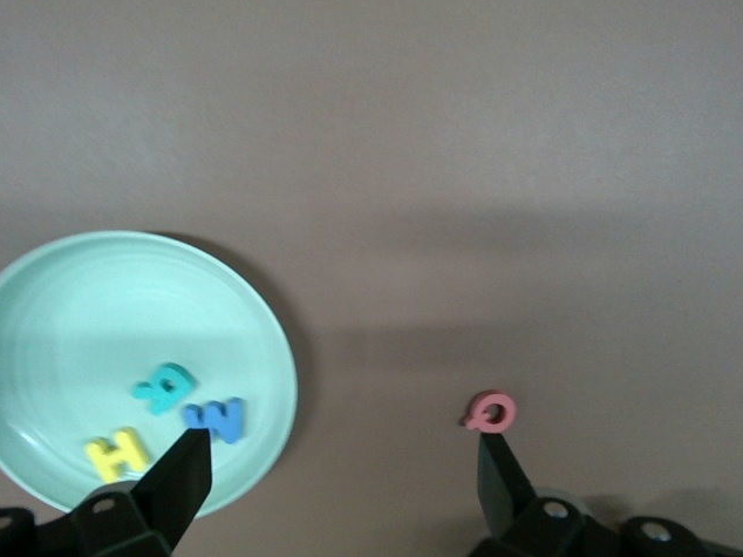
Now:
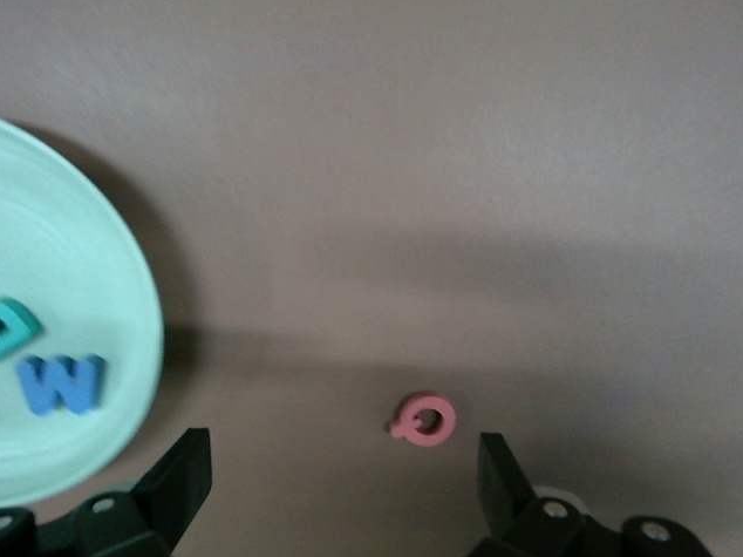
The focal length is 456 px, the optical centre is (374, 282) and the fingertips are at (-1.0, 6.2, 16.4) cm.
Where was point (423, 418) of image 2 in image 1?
[490, 411]
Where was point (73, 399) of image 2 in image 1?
[226, 432]
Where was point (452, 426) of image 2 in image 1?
[514, 413]
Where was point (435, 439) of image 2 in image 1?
[501, 426]
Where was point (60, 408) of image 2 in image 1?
[216, 441]
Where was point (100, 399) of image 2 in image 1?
[245, 430]
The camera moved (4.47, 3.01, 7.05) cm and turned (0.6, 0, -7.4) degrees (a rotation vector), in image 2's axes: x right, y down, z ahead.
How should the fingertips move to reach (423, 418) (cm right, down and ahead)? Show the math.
Same point in image 1: (490, 411)
Lens distortion: small
Corrected for the turn = (490, 411) rotated by (-0.6, 0, 7.4) degrees = (472, 430)
Disparity in x = 472 - 423 = 49 px
Pixels from centre = 472 - 374 = 98 px
Depth = (focal length * move right - pixels from centre * move ahead) / disparity = (456 * 4.47 - 98 * 7.05) / 49 = (2038.32 - 690.9) / 49 = 1347.42 / 49 = 27.5 cm
Right of the camera = (x - centre x) * depth / focal length = (423 - 374) * 27.5 / 456 = 3.0 cm
Down from the camera = (y - centre y) * depth / focal length = (418 - 282) * 27.5 / 456 = 8.2 cm
Offset = (right, down, depth) - fingertips = (3.0, 8.2, 27.5) - (-1.0, 6.2, 16.4) = (4.0, 2.0, 11.1) cm
Between the fingers? no
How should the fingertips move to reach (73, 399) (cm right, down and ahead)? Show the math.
Same point in image 1: (226, 432)
Lens distortion: small
Corrected for the turn = (226, 432) rotated by (-0.6, 0, 7.4) degrees = (207, 417)
Disparity in x = 207 - 73 = 134 px
Pixels from centre = 207 - 374 = -167 px
Depth = (focal length * move right - pixels from centre * move ahead) / disparity = (456 * 4.47 - (-167) * 7.05) / 134 = (2038.32 - (-1177.35)) / 134 = 3215.67 / 134 = 24.0 cm
Right of the camera ≈ -16.0 cm
Down from the camera ≈ 6.2 cm
Offset = (right, down, depth) - fingertips = (-16.0, 6.2, 24.0) - (-1.0, 6.2, 16.4) = (-15.0, 0.0, 7.6) cm
Between the fingers? no
